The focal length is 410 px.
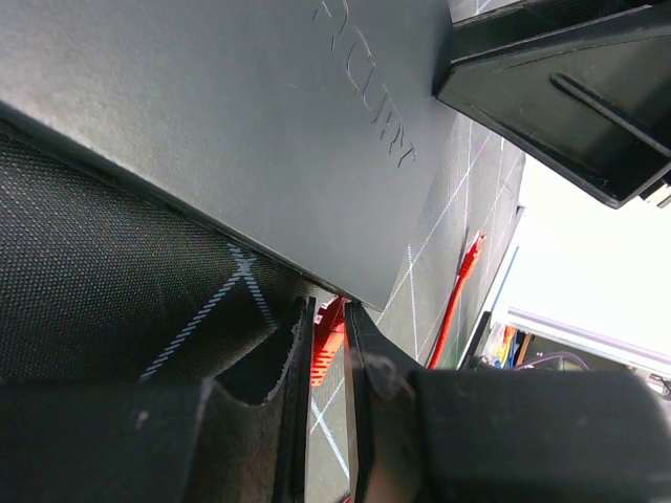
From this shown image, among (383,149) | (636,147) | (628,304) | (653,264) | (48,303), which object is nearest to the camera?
(48,303)

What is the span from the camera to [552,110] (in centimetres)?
13.9

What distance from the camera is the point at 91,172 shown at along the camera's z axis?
0.073m

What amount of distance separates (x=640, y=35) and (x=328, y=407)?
7.33 inches

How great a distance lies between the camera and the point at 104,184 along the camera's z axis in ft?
0.258

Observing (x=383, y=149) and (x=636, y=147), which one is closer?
(x=383, y=149)

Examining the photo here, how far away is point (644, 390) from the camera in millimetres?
34

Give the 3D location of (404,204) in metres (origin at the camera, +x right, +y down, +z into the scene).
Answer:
(0.024, -0.017, 0.146)

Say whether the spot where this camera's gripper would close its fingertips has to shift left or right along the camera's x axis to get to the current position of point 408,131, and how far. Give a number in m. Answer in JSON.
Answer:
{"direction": "right", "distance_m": 0.026}

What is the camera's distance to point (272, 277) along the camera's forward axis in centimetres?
13.4

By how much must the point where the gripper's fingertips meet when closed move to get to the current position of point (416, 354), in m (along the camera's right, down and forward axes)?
(0.066, 0.061, 0.172)

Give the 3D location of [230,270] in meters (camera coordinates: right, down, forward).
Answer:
(-0.030, 0.005, 0.116)

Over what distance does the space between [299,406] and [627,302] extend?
0.781 meters

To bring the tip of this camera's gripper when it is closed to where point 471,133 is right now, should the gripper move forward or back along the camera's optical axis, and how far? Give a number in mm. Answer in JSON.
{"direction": "forward", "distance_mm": 134}

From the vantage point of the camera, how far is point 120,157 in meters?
0.058

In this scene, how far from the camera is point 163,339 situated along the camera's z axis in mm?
102

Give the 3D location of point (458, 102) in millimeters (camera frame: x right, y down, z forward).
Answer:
(42, -53, 142)

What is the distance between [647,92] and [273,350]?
0.142m

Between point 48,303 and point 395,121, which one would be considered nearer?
point 48,303

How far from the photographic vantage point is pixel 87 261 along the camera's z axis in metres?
0.080

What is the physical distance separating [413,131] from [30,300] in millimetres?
112

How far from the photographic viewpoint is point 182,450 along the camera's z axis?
0.031 meters

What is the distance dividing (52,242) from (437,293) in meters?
0.288

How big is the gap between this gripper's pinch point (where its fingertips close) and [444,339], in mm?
263

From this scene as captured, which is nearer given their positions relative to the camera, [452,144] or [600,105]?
[600,105]

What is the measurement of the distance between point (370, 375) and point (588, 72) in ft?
0.398

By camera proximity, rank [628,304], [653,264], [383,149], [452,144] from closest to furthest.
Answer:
[383,149]
[452,144]
[653,264]
[628,304]
